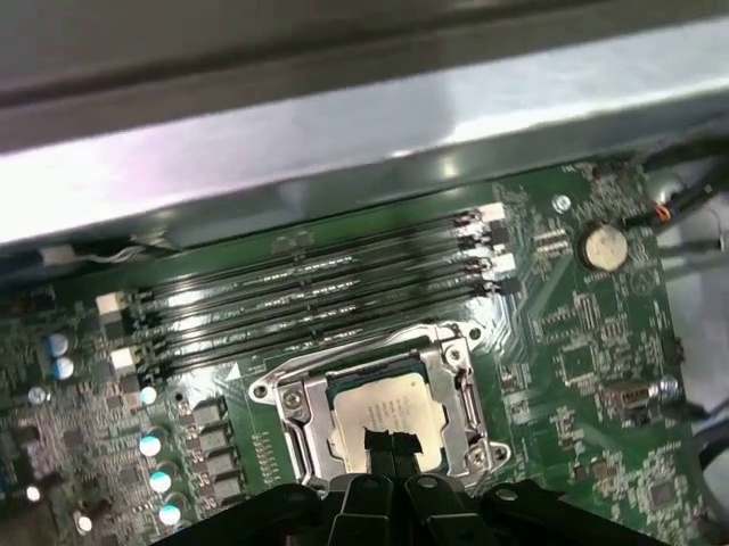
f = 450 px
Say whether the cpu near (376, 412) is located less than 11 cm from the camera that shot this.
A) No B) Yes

A

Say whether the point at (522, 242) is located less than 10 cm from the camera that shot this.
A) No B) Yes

A

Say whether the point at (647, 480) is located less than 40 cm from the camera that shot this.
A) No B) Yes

B

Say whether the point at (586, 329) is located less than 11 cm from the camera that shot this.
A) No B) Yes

A

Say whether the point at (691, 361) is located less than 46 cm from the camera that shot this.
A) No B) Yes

B

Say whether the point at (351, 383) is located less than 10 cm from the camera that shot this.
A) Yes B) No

B

